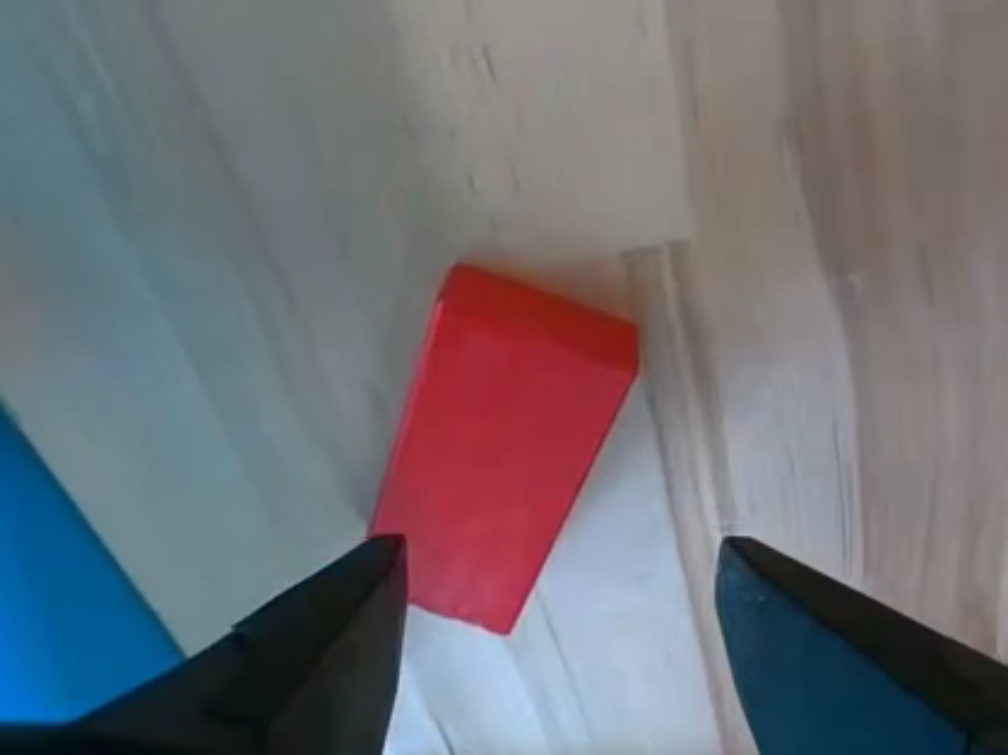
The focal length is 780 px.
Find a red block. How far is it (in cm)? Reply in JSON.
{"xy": [506, 446], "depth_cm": 11.9}
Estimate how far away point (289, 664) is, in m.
0.068
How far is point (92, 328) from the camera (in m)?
0.135
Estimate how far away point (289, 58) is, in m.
0.106
